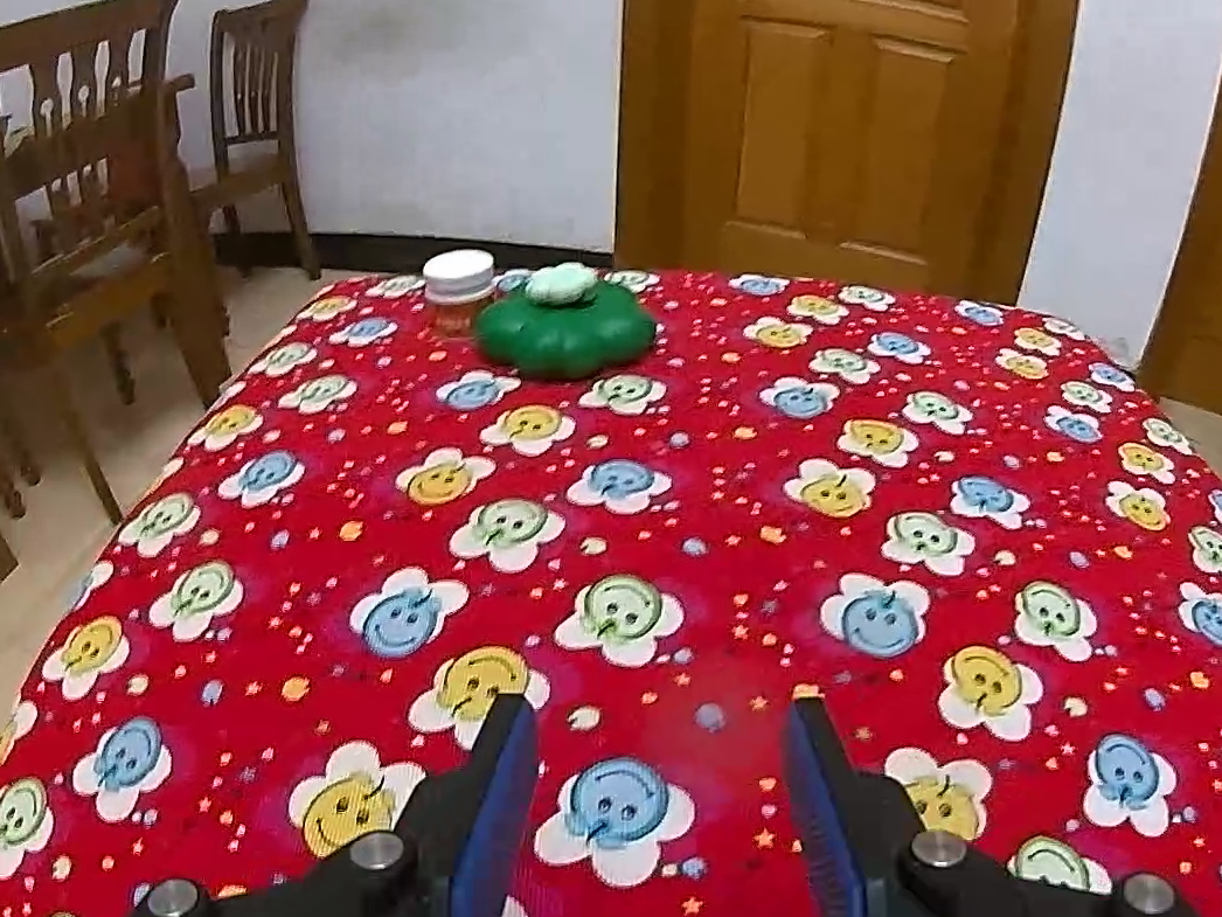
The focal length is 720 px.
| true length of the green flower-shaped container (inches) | 4 |
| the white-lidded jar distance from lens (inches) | 14 |
